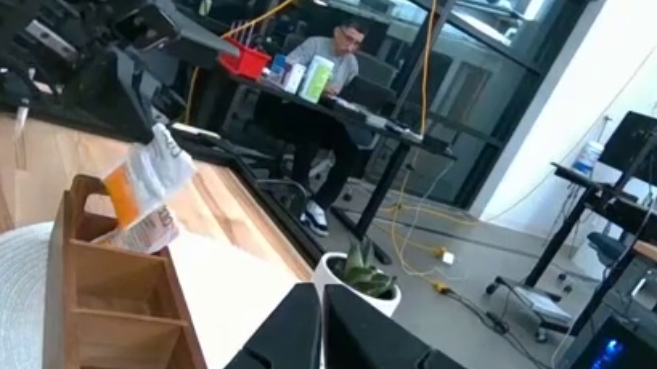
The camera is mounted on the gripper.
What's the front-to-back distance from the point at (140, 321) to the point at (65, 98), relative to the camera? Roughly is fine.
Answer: 0.09 m.
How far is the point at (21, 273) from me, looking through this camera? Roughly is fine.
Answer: 0.35 m.
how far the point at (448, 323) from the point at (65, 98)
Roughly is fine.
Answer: 2.71 m.
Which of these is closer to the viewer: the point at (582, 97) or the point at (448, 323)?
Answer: The point at (448, 323).
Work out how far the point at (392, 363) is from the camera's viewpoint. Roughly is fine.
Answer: 0.07 m.
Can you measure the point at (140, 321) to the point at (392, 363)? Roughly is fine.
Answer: 0.27 m.
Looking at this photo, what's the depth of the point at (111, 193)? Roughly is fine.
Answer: 0.39 m.
